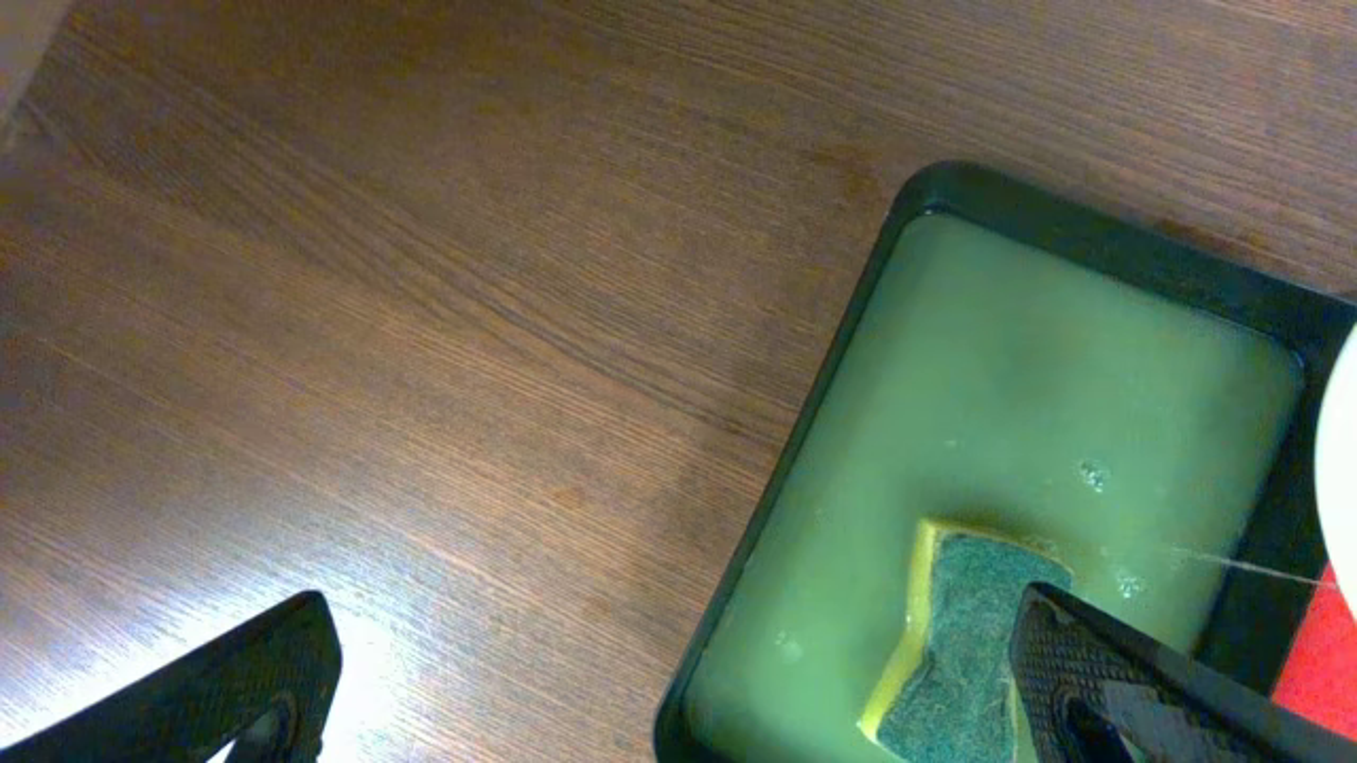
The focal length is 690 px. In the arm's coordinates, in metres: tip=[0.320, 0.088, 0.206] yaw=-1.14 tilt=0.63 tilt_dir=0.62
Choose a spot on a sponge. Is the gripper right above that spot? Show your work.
Sponge: pixel (940, 717)
Where the gripper would land: (741, 542)
Gap right in the picture ≈ 0.076 m
Gap up in the picture ≈ -0.065 m
Picture right, in the arm's axes = (cos(yaw), sin(yaw)) = (cos(-1.14), sin(-1.14)) = (0.418, -0.909)
Picture up, in the arm's axes = (-sin(yaw), cos(yaw)) = (0.909, 0.418)
Move = gap right × picture right + gap up × picture up = 0.076 × (0.418, -0.909) + (-0.065) × (0.909, 0.418) = (-0.027, -0.096) m
Target = tip + move = (0.320, 0.088) + (-0.027, -0.096) = (0.293, -0.008) m
Length of the move = √((-0.027)² + (-0.096)²) = 0.100 m
Lined up (within 0.02 m)? 0.100 ≥ 0.02, so no
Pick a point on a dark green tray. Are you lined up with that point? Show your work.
Dark green tray: pixel (1307, 318)
Where the gripper would land: (741, 542)
Gap right in the picture ≈ 0.219 m
Gap up in the picture ≈ 0.088 m
Picture right, in the arm's axes = (cos(yaw), sin(yaw)) = (cos(-1.14), sin(-1.14)) = (0.418, -0.909)
Picture up, in the arm's axes = (-sin(yaw), cos(yaw)) = (0.909, 0.418)
Move = gap right × picture right + gap up × picture up = 0.219 × (0.418, -0.909) + 0.088 × (0.909, 0.418) = (0.172, -0.162) m
Target = tip + move = (0.320, 0.088) + (0.172, -0.162) = (0.492, -0.074) m
Length of the move = √(0.172² + (-0.162)²) = 0.236 m
Lined up (within 0.02 m)? 0.236 ≥ 0.02, so no
